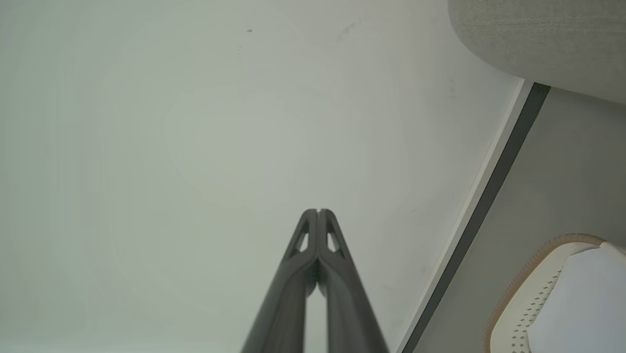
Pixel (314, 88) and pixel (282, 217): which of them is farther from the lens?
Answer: pixel (282, 217)
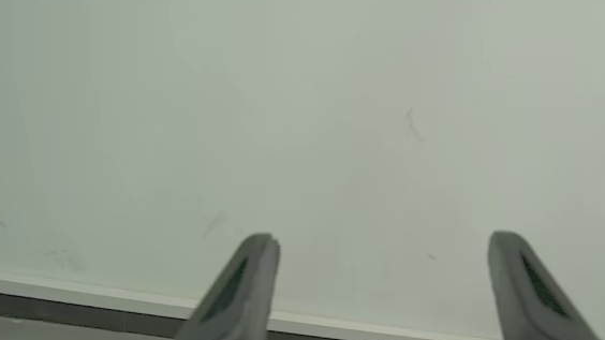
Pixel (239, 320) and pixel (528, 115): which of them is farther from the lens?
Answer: pixel (528, 115)
